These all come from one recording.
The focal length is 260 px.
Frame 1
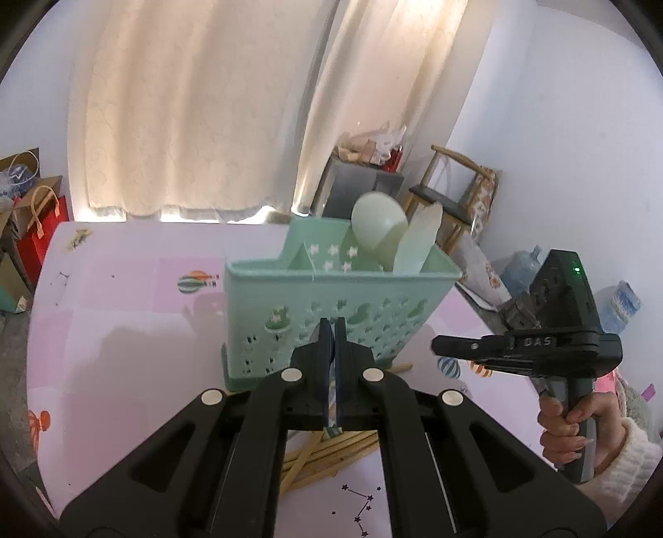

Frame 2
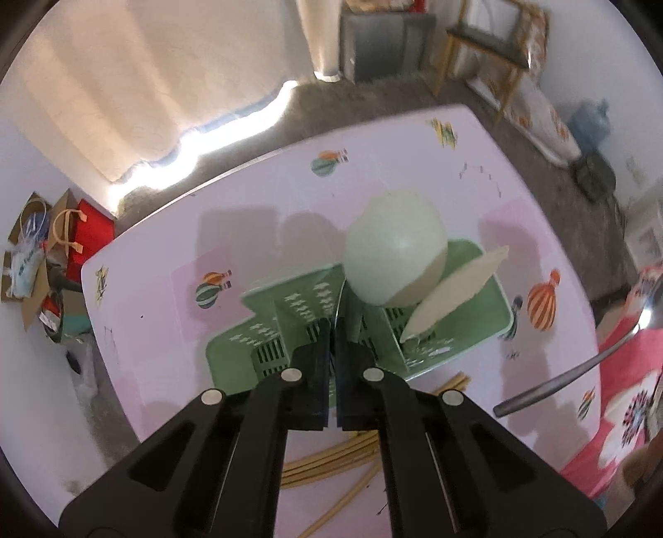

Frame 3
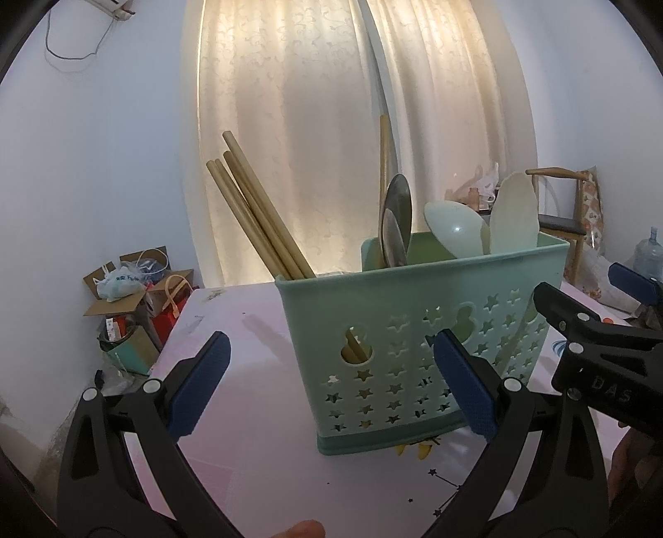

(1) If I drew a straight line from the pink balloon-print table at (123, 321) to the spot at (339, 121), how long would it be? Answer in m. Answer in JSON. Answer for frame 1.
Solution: {"value_m": 1.410}
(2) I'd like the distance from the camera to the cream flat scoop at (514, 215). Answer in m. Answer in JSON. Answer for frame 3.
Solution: {"value_m": 0.112}
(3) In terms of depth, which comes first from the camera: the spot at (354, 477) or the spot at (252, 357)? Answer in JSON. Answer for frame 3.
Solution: {"value": "spot at (354, 477)"}
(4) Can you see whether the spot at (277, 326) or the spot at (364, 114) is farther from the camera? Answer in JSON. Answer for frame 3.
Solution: {"value": "spot at (364, 114)"}
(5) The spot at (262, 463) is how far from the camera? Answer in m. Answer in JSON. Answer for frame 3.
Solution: {"value_m": 0.157}
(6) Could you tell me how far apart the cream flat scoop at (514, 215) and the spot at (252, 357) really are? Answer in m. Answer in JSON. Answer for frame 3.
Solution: {"value_m": 0.303}
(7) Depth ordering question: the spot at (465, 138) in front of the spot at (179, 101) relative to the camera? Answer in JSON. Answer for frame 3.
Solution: {"value": false}
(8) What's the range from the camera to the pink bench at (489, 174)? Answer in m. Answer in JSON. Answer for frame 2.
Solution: {"value_m": 0.308}
